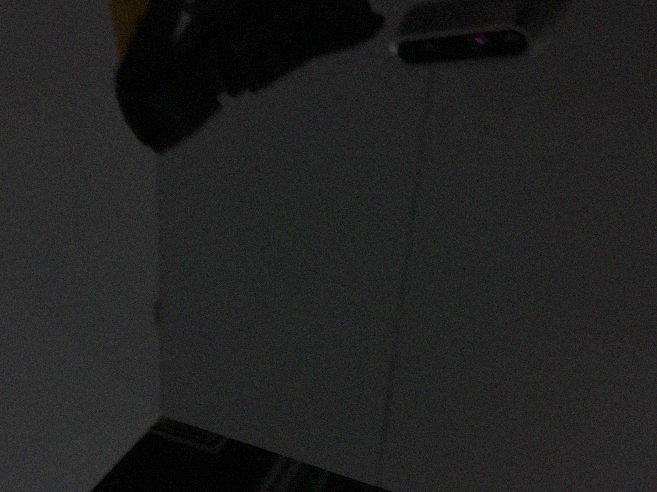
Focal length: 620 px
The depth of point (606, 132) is 66 centimeters.
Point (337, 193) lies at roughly 82 centimeters from the camera.
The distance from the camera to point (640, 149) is 64 centimeters.
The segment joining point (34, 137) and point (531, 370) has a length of 65 centimeters.
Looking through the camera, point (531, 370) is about 74 centimeters away.
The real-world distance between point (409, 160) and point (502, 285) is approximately 19 centimeters.
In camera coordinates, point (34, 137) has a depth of 75 centimeters.
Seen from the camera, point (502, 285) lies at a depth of 73 centimeters.
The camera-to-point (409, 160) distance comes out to 77 centimeters.
